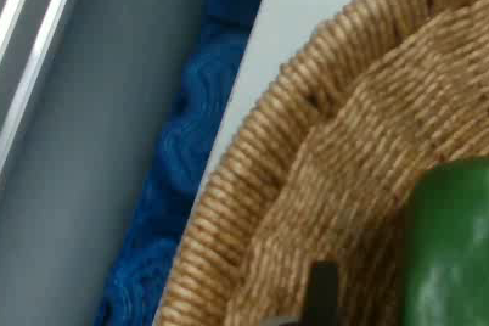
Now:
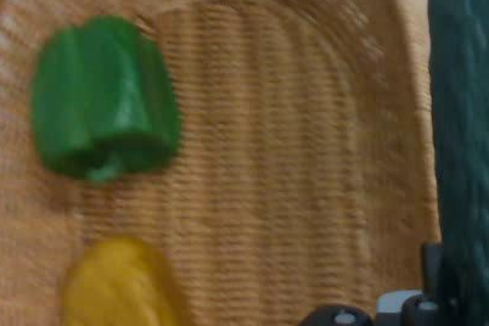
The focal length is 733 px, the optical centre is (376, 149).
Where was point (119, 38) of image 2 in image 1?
out of view
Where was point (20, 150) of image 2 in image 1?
out of view
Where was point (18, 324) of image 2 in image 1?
out of view
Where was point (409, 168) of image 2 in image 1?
out of view
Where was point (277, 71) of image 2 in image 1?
out of view
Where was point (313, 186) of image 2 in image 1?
out of view
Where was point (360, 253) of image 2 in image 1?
out of view
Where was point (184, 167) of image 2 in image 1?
out of view
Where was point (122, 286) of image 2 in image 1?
out of view
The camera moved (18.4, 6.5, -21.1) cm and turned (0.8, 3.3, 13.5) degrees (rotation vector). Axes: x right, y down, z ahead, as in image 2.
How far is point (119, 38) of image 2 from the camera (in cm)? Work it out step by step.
Match in image 1: out of view, so can't triangulate
Estimated depth ≈ 39.2 cm
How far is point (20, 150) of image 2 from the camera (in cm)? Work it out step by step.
Match in image 1: out of view, so can't triangulate
Estimated depth ≈ 42.6 cm
